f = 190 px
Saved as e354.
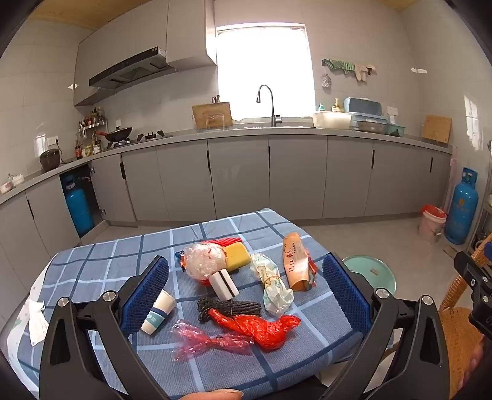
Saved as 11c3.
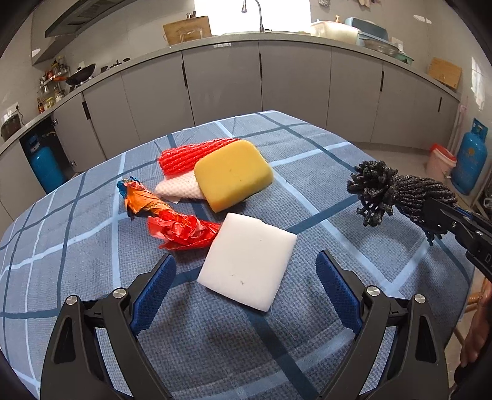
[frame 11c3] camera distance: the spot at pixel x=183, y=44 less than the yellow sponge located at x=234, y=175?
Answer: no
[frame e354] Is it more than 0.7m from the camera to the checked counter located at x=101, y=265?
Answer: no
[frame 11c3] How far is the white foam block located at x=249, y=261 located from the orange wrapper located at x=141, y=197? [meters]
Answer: 0.14m
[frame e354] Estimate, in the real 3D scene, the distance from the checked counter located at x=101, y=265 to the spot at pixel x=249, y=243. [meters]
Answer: 0.46m
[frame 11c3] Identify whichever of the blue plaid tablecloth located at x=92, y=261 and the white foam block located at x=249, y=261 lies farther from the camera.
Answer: the blue plaid tablecloth
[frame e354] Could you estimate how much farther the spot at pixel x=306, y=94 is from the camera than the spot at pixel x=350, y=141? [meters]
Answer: 0.39m
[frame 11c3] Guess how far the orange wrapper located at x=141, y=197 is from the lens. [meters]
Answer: 0.19m
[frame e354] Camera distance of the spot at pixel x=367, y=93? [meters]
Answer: 1.45m
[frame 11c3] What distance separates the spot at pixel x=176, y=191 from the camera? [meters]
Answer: 0.20m
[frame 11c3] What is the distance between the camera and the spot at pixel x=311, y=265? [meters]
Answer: 0.15m
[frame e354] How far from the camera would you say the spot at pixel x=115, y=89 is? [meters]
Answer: 1.58m
